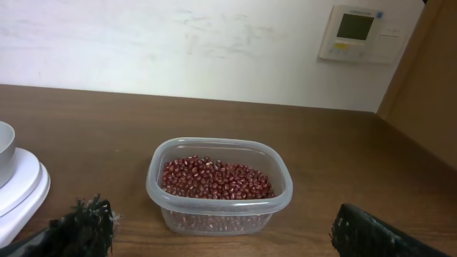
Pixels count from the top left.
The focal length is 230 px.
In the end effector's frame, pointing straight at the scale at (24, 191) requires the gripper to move down.
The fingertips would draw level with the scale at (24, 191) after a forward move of 12.7 cm.
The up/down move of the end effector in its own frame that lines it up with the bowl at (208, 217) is 11.4 cm down.
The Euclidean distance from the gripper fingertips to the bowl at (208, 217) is 16.0 cm.
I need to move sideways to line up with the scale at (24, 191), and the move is 22.3 cm left.
